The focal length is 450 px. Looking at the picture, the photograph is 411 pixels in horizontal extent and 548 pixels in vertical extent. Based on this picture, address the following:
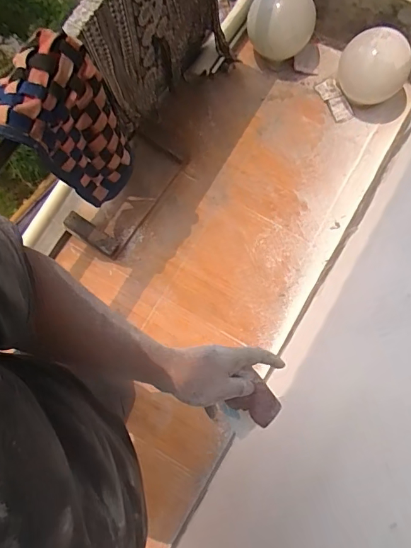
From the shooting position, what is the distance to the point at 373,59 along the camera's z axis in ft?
4.723

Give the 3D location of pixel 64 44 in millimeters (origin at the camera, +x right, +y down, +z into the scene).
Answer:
(-263, -426, 840)

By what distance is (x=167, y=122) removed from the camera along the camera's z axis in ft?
5.049

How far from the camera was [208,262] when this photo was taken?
142.6cm

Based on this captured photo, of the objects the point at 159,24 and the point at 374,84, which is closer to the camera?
the point at 159,24

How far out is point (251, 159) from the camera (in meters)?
1.520

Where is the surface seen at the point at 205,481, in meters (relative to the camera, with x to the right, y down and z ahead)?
(-0.001, 0.575, 1.213)

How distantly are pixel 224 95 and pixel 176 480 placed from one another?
124.6 centimetres

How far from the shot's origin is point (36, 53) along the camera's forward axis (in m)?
0.827

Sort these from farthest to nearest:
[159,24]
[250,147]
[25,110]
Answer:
[250,147] → [159,24] → [25,110]

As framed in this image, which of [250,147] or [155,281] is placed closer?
[155,281]

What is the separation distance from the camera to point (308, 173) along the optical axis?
1515mm

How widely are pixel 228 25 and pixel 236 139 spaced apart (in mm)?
398

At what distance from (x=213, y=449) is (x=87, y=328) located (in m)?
0.937

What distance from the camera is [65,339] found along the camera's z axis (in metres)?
0.425

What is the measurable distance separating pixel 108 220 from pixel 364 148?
0.883 metres

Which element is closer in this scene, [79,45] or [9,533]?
[9,533]

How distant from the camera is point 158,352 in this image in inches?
18.93

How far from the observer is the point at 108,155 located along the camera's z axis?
42.05 inches

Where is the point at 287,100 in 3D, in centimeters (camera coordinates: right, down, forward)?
(28.3, -59.9, 158.7)

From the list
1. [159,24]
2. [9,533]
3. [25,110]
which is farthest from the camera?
[159,24]

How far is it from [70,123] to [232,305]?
28.51 inches

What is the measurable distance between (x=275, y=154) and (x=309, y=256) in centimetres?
36.8
